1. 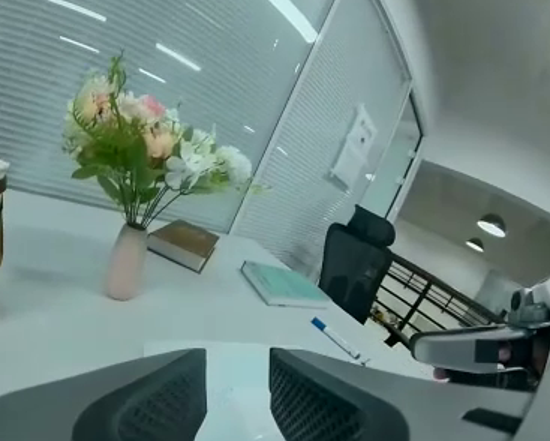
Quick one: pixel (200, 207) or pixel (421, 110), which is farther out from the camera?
Pixel (421, 110)
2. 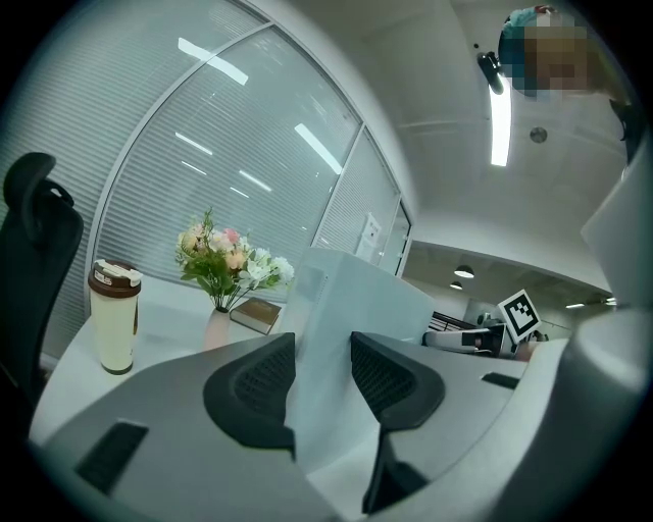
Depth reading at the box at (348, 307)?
112 mm
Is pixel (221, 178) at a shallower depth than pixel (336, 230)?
Yes
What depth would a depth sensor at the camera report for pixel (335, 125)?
963 mm
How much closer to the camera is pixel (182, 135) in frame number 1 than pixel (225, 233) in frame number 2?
52 mm
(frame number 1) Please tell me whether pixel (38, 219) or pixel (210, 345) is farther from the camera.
Pixel (38, 219)
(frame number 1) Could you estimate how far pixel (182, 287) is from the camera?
442 mm
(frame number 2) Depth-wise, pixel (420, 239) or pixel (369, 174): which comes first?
Pixel (369, 174)
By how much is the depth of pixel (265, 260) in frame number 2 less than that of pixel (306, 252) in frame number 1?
1255 mm
